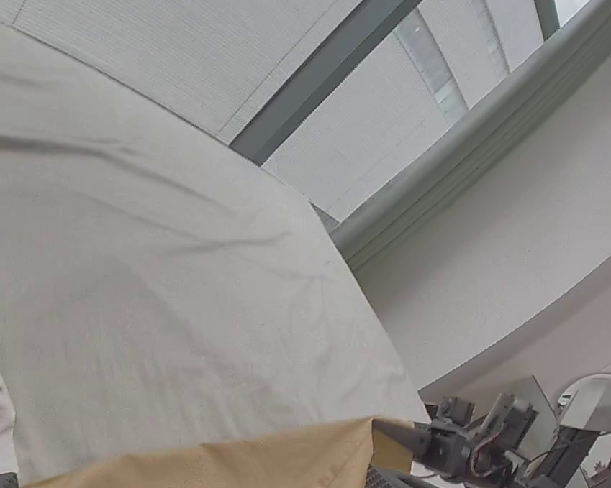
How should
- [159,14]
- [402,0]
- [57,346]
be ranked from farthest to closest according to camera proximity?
1. [402,0]
2. [159,14]
3. [57,346]

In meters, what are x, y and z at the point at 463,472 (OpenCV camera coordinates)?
(0.204, 0.259, 0.401)

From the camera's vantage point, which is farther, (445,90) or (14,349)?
(445,90)

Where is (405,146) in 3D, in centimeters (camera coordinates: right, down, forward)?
(51.2, -48.8, 192.7)

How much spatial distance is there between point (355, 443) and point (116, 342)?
0.962 feet

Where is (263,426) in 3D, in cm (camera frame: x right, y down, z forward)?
(-4.8, 25.5, 48.8)

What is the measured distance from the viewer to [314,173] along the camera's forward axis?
180.8cm

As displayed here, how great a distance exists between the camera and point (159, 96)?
1.268 meters

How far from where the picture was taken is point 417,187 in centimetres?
198.3

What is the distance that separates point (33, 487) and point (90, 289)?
0.258 meters

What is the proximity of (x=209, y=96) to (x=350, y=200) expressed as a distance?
0.934 metres

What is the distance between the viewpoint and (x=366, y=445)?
381 millimetres

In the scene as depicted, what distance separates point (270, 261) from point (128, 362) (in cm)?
54.9

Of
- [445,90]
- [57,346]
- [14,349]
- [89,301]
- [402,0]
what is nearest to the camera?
[14,349]

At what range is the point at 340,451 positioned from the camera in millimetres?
367

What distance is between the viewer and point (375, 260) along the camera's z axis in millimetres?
2266

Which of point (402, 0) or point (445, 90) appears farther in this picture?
point (445, 90)

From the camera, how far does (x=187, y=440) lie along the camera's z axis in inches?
14.63

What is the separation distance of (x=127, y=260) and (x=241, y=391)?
252 mm

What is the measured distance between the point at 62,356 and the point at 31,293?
8.3 cm

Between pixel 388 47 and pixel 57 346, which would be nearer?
pixel 57 346

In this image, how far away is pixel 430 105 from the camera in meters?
1.809

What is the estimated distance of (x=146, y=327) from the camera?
43.4 centimetres
